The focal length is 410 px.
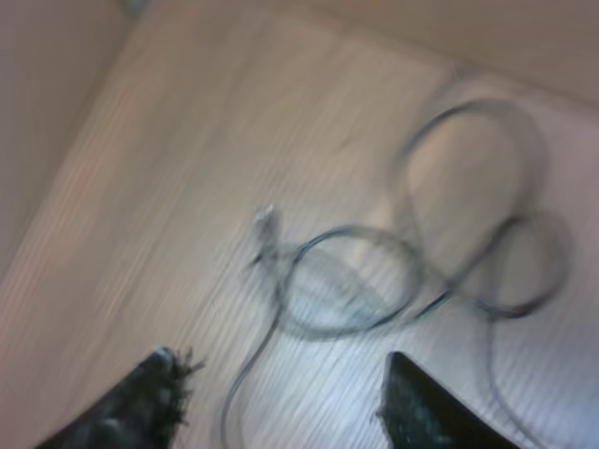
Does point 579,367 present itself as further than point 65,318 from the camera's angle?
No

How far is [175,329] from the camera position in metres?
0.44

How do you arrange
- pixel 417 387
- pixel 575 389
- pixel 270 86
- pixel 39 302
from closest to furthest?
pixel 417 387 → pixel 575 389 → pixel 270 86 → pixel 39 302

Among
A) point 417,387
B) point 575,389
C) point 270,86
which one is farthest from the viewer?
point 270,86

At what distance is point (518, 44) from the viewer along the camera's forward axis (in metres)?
0.34

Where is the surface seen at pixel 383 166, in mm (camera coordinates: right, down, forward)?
(84, -58, 410)

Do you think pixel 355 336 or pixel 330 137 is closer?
pixel 355 336

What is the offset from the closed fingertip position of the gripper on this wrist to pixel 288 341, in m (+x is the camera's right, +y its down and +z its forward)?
(-0.008, 0.083, 0.313)

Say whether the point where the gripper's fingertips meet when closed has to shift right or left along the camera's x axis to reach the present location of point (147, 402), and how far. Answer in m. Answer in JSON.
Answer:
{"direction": "left", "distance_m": 0.023}

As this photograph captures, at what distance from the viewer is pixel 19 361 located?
1.559 ft

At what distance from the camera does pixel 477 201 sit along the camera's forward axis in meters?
0.39

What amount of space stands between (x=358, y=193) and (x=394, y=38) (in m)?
0.17

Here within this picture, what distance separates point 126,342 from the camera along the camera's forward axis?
1.468ft

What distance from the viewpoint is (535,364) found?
358 millimetres

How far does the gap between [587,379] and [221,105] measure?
443 mm

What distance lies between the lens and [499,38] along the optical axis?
1.139 feet

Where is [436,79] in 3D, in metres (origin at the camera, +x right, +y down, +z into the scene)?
(0.137, -0.147, 0.410)

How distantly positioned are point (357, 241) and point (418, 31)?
21.2 cm

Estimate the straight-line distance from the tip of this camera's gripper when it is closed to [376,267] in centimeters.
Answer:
31.4

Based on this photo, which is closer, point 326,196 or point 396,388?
point 396,388

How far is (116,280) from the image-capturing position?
1.510 feet

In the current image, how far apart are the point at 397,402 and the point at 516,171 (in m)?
0.36

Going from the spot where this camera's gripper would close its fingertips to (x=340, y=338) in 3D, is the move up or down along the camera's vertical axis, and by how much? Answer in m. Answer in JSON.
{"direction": "down", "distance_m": 0.077}

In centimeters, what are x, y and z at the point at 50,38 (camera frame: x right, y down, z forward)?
(-26.8, -20.1, 42.4)

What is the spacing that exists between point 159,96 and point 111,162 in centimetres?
9.9

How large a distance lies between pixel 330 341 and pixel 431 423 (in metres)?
0.34

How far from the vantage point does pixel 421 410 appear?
0.233 ft
